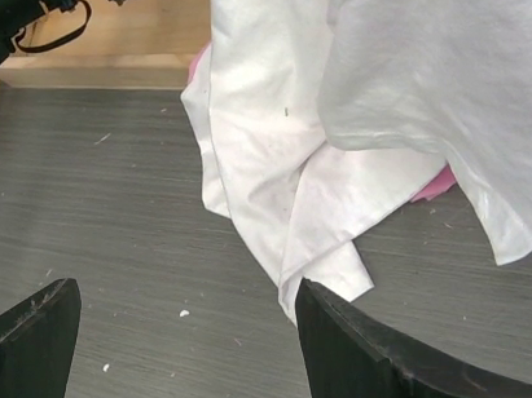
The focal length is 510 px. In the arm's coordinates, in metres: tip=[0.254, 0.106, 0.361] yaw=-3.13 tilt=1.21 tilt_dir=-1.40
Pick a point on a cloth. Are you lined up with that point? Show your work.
Cloth: at (372, 49)
Where the gripper would land if lowered straight down: (340, 356)
Error right in the picture ≈ 0.058 m
Error up in the picture ≈ 0.123 m
Picture right, in the arm's axes = (cos(yaw), sin(yaw)) = (cos(-3.13), sin(-3.13)) = (-1.000, -0.012)
Picture up, in the arm's axes = (-sin(yaw), cos(yaw)) = (0.012, -1.000)
Move = error right · picture right + error up · picture up = 0.058 · (-1.000, -0.012) + 0.123 · (0.012, -1.000) = (-0.057, -0.124) m
Goal = tip + move = (0.254, 0.106) + (-0.057, -0.124) = (0.197, -0.018) m
Length of the move = √((-0.057)² + (-0.124)²) = 0.136 m
Lined up (within 0.02 m)? 0.136 ≥ 0.02, so no
